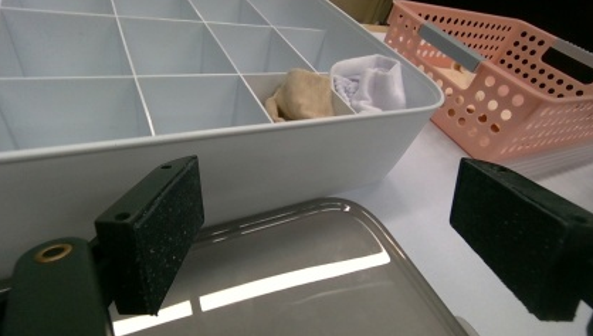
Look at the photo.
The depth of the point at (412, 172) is 268 millimetres.
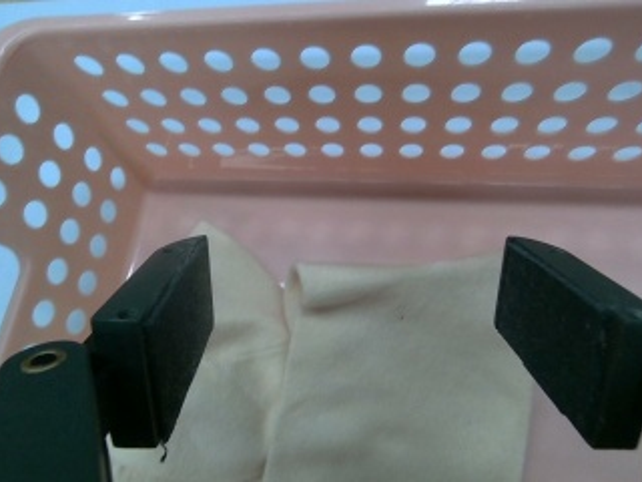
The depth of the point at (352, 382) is 137 millimetres.
